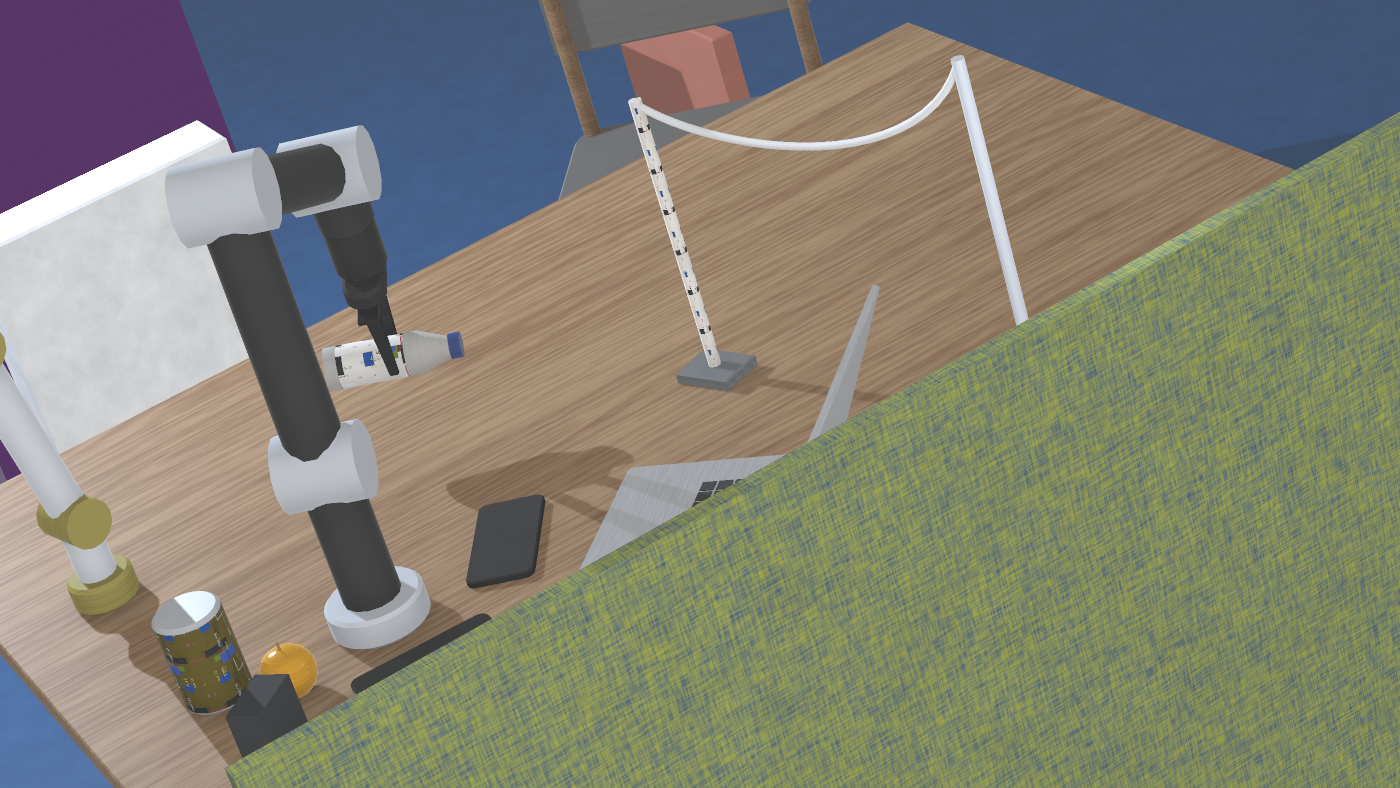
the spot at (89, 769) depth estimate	4.71 m
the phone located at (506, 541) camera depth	3.35 m
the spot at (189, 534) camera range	3.57 m
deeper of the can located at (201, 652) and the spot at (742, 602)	the can located at (201, 652)
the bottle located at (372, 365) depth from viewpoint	3.53 m
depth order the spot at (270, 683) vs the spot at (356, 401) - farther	the spot at (356, 401)
